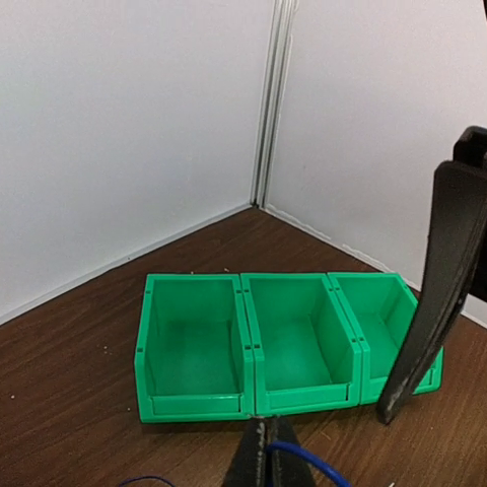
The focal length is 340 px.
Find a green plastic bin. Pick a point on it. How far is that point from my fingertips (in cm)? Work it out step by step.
Where the fingertips would meet: pixel (268, 430), depth ≈ 9.3 cm
Green plastic bin: pixel (194, 360), depth ≈ 41.1 cm
Forward = object depth - fingertip depth = 41.1 - 9.3 = 31.8 cm
Right of the fingertips ≈ -9.1 cm
Down from the fingertips ≈ 8.2 cm
Straight-line distance = √(forward² + right² + down²) = √(31.8² + (-9.1)² + 8.2²) = 34.1 cm
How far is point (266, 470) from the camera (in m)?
0.070
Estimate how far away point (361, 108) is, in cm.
59.2
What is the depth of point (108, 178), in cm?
49.4
